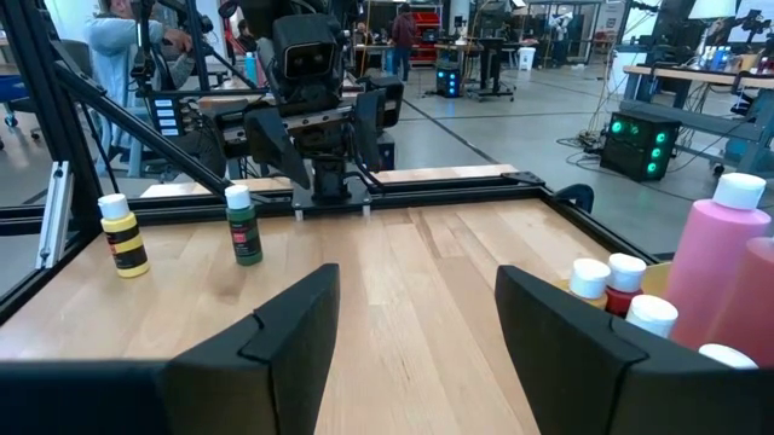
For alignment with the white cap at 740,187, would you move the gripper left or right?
Right, judging by the image.
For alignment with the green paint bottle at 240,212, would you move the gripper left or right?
Left, judging by the image.
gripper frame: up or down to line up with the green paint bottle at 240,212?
You'd move down.
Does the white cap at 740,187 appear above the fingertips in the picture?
Yes.
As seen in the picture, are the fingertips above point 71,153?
No.
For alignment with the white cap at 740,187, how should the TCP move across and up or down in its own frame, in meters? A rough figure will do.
Shift 0.27 m right and 0.03 m down.
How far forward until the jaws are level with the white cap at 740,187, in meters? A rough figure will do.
About 0.20 m, forward only.
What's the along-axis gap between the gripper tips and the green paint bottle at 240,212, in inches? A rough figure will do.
About 14 in, forward only.
